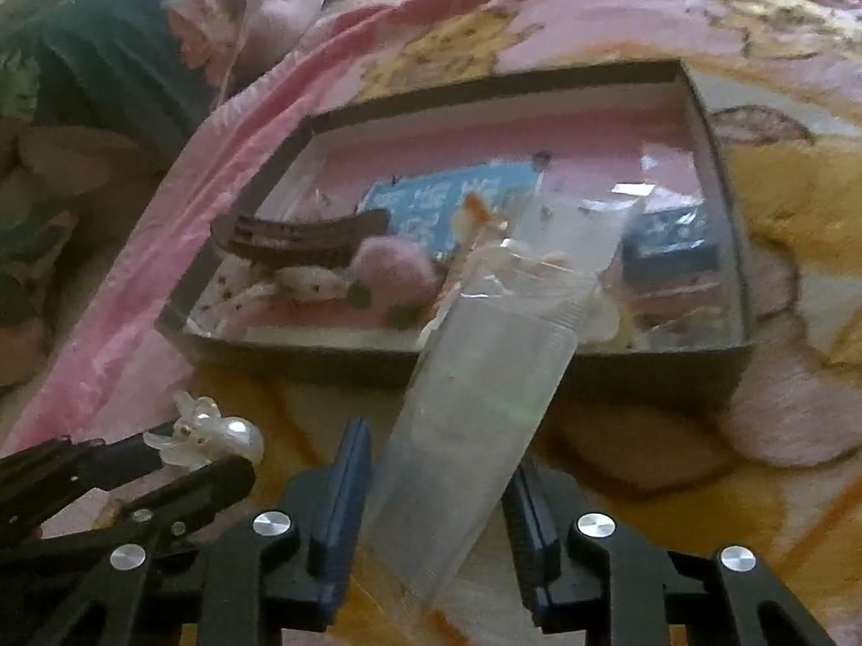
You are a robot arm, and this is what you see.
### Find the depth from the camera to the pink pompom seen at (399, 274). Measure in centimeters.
22.3

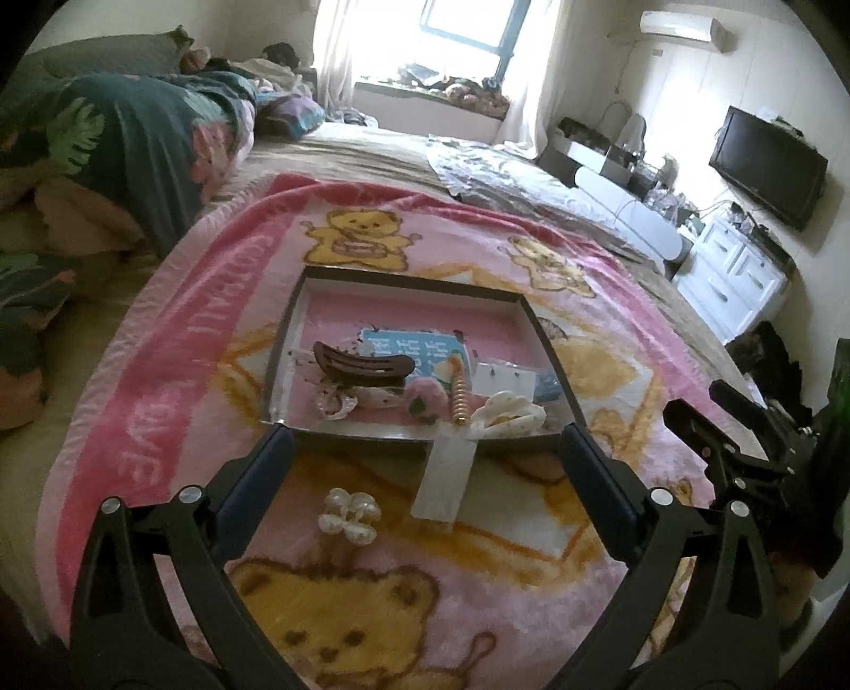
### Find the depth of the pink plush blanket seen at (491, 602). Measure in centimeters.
18.1

